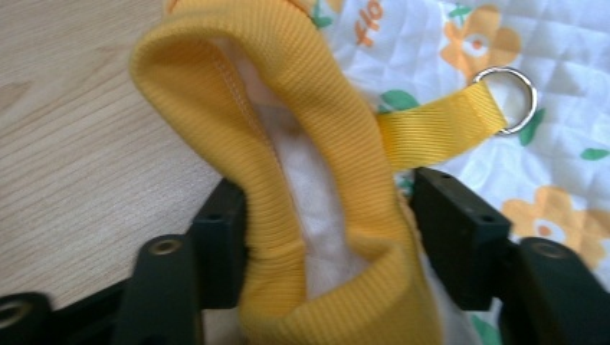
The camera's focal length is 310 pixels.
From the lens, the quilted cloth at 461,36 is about 11.6 cm away.
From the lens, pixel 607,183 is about 9.7 cm away.
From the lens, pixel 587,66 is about 10.5 cm away.
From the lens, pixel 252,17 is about 6.7 cm away.
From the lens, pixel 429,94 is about 11.2 cm away.
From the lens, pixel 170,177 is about 11.1 cm away.
